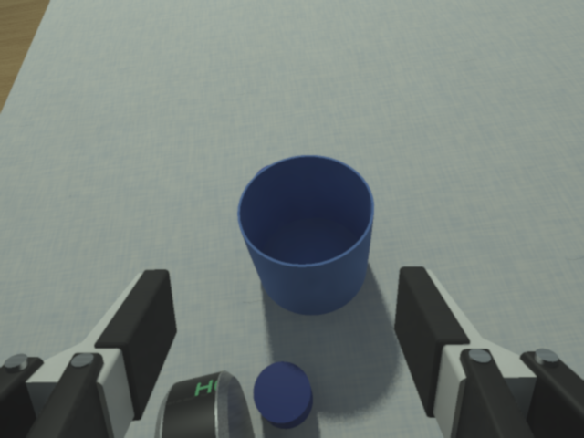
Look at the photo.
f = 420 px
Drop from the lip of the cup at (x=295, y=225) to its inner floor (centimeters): 7
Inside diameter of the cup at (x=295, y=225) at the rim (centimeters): 8
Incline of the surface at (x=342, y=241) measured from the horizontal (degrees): 0
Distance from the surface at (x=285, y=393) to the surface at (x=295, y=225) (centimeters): 13
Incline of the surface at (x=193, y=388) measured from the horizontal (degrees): 46
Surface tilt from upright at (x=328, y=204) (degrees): 1
